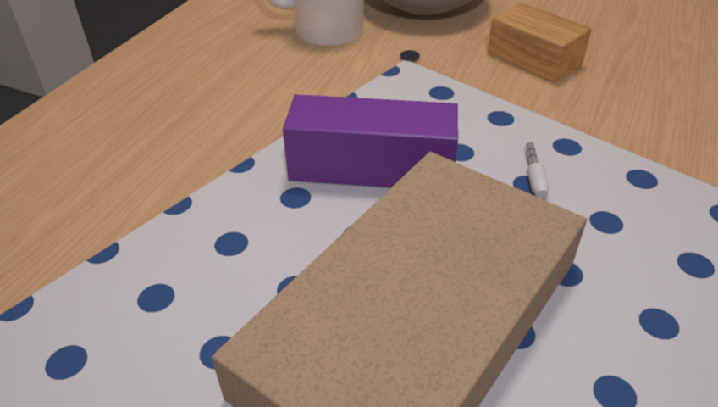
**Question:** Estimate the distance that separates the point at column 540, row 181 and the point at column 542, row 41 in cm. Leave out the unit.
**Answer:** 16.8

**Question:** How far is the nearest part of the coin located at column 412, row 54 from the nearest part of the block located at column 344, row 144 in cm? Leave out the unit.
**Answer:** 13.9

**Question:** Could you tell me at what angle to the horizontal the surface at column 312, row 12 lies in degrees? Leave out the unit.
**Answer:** 90

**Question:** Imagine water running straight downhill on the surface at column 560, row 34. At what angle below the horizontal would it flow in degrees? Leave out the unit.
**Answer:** 0

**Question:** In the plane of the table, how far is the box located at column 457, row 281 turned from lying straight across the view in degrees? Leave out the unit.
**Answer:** 53

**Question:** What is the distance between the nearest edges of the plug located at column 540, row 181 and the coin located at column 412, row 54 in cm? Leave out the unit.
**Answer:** 15.7

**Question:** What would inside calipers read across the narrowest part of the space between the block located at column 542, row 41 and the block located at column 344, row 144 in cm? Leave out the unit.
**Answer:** 14.6

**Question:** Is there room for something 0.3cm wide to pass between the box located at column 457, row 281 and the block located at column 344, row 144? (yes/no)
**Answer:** Yes

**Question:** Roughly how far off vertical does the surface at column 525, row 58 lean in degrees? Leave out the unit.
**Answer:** 0

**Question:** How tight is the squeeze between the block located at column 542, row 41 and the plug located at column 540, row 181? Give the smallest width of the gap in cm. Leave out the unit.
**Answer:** 10.7

